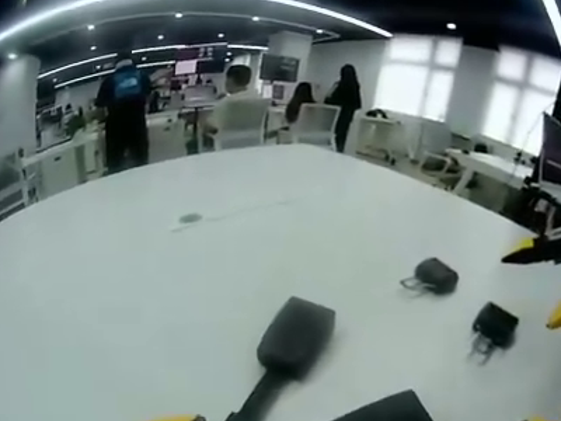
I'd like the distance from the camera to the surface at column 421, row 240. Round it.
49 cm

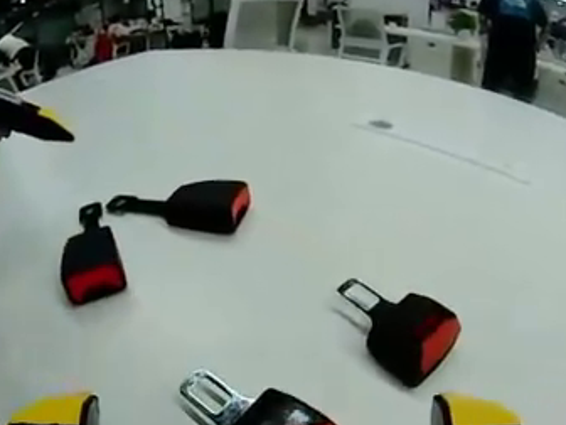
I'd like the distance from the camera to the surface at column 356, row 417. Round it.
18 cm

